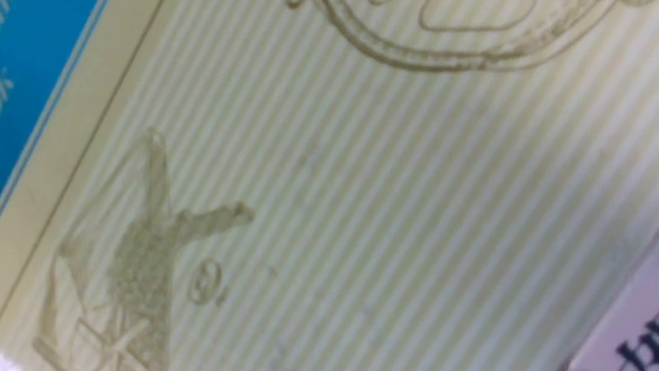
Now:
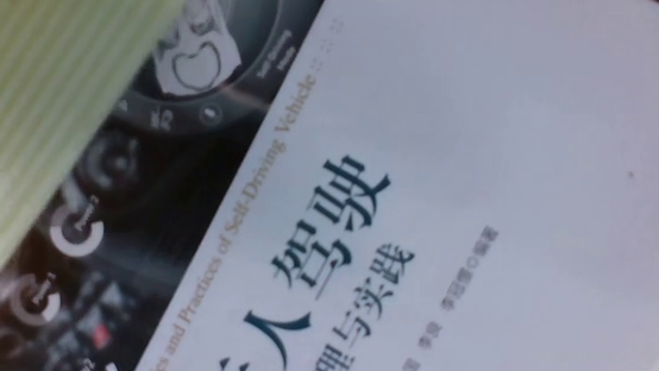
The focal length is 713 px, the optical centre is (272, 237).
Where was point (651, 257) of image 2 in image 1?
out of view
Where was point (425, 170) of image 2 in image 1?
out of view
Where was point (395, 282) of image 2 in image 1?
out of view
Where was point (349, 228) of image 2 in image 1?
out of view
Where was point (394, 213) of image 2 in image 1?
out of view
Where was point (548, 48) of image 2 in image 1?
out of view
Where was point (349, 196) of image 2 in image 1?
out of view
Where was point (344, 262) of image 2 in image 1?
out of view
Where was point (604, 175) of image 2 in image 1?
out of view
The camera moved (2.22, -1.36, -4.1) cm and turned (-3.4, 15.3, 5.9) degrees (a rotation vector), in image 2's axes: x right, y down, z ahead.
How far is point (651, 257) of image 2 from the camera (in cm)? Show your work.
Same point in image 1: out of view, so can't triangulate
Depth ~ 15.6 cm
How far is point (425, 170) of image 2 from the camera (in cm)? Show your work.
Same point in image 1: out of view, so can't triangulate
Depth ~ 16.6 cm
